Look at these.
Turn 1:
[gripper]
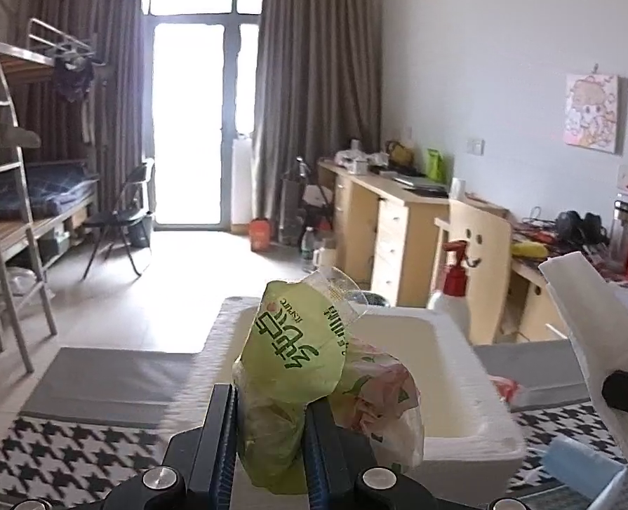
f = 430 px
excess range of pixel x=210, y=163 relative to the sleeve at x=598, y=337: 3.7m
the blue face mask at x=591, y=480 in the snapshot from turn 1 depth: 0.3m
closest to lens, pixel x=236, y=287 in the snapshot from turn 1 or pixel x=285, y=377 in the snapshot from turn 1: pixel x=285, y=377 in the snapshot from turn 1
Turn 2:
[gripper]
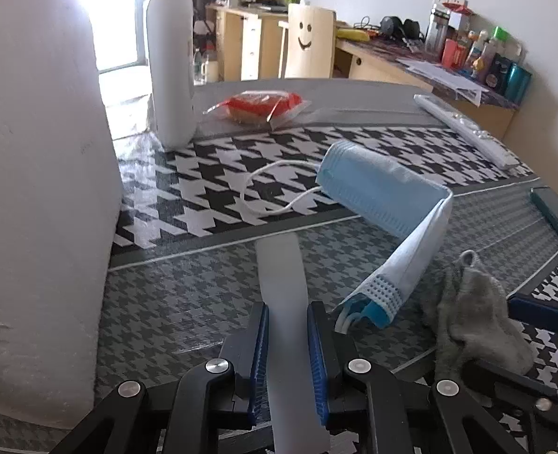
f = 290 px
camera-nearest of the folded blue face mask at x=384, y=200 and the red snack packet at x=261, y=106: the folded blue face mask
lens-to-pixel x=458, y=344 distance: 0.1m
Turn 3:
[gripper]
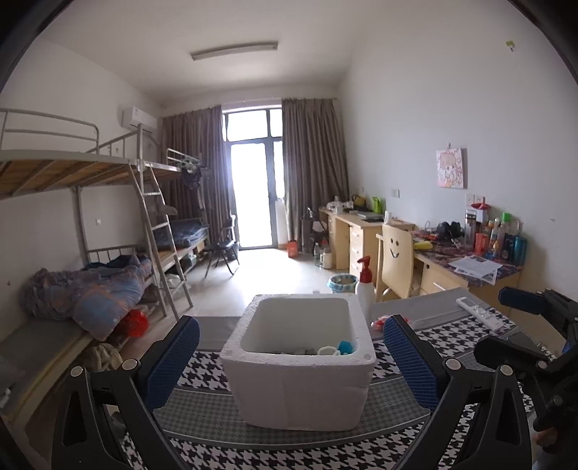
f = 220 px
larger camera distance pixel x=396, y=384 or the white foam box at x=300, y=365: pixel x=396, y=384
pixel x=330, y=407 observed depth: 0.2m
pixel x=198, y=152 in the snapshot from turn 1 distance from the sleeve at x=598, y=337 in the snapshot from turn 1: 3.9m
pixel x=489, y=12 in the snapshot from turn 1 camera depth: 2.0m
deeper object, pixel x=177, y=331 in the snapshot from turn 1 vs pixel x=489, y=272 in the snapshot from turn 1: pixel x=177, y=331 in the snapshot from turn 1
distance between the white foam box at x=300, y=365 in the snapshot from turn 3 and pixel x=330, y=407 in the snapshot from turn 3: 0.1m
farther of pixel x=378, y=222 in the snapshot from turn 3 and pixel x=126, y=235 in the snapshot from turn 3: pixel x=126, y=235 in the snapshot from turn 3
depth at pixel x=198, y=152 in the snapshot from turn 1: 3.8m
